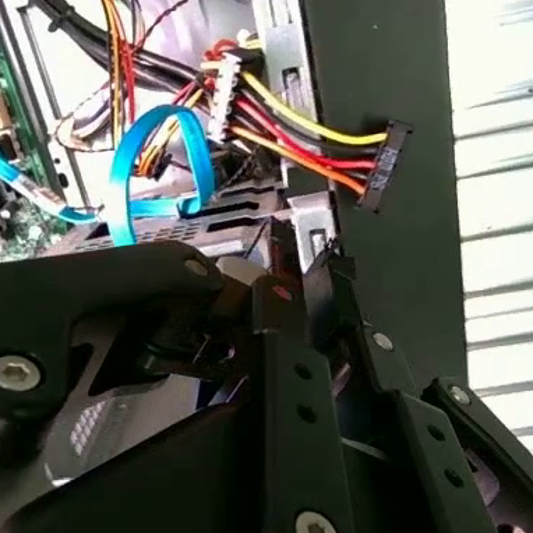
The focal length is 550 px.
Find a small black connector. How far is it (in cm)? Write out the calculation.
Location: (396, 130)
Endpoints: (366, 209), (401, 124)
Size in the image = sqrt((401 - 366)^2 + (209 - 124)^2) = 92 px
Real size ≈ 2.4 cm
Depth = focal length * real size / size in the image = 550 * 2.4 / 92 = 14.3 cm
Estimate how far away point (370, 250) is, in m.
0.173
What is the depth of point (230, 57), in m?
0.148
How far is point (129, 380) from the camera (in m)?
0.107
